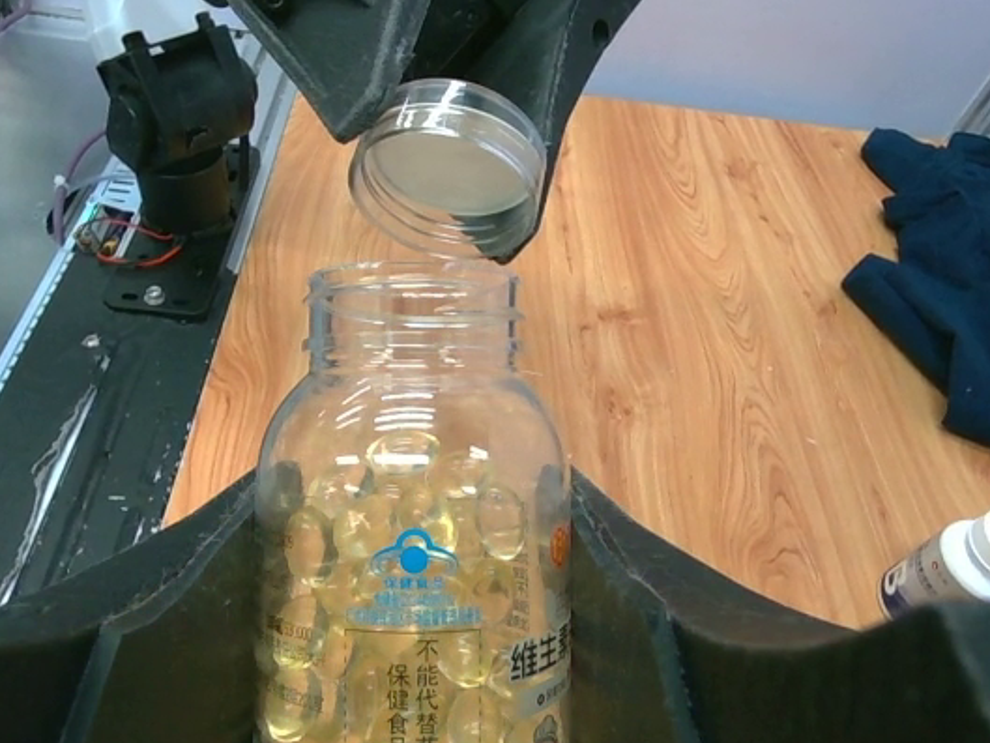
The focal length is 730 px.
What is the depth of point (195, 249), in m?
0.53
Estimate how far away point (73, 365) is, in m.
0.46
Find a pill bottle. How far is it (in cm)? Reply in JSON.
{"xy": [412, 650], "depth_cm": 9.6}
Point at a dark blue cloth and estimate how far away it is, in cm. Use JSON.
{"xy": [966, 296], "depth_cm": 58.1}
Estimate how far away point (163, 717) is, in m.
0.08
